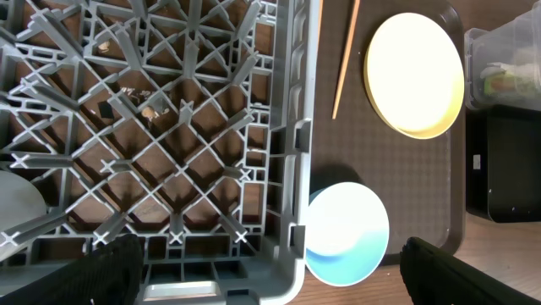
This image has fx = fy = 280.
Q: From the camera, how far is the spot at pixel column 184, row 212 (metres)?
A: The spot at pixel column 184, row 212 sits about 0.295 m away.
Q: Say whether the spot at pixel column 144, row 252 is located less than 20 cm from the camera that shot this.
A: No.
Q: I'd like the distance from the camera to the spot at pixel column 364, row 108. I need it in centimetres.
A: About 38.7 cm.
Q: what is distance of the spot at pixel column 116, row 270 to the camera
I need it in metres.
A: Estimated at 0.080 m.
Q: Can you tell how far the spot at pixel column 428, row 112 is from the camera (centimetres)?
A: 42.3 cm.
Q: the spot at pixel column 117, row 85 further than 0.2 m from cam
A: Yes.
